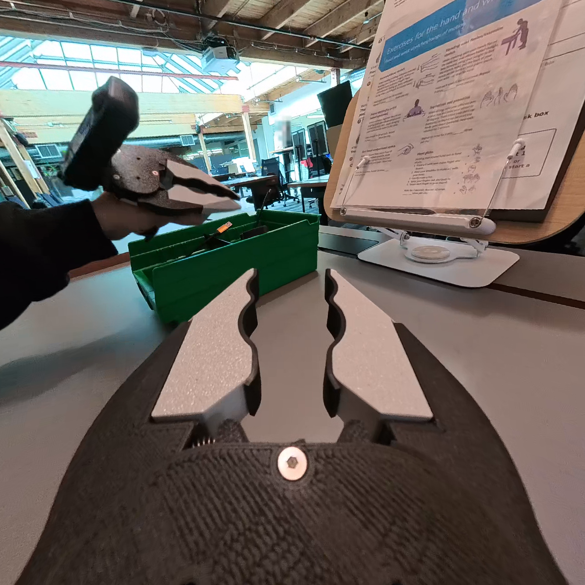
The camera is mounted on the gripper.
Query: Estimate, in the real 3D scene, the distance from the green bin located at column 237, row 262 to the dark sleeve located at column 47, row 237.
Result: 8.6 inches
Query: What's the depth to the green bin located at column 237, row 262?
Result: 14.1 inches
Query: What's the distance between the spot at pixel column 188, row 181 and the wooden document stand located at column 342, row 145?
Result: 11.2 inches
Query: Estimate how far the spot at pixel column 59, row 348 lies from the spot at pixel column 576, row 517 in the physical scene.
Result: 21.2 inches
